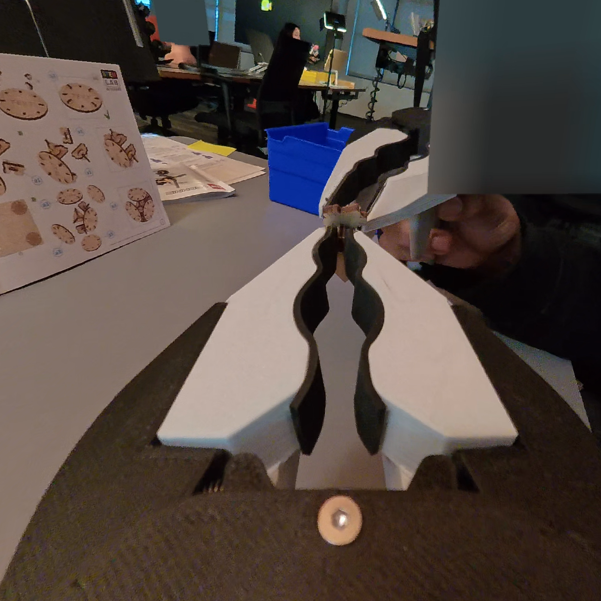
Input: depth from camera for the open instruction booklet at [23, 168]
Output: 317 mm
Input: Farther one, point [175, 64] or point [63, 468]?
Output: Point [175, 64]
Input: For point [115, 118] and point [279, 160], whose distance to the camera is larger?
Output: Point [279, 160]
Input: Give me the range from the camera to point [255, 266].
Output: 400 mm
Input: Which is at less depth: point [21, 292] or point [140, 416]?
Output: Point [140, 416]
Input: Tell me how far it is between the open instruction booklet at [23, 168] and point [140, 416].
Output: 333 mm
Input: How long would a straight line from point [279, 160] to point [21, 292] be?
Output: 335 mm
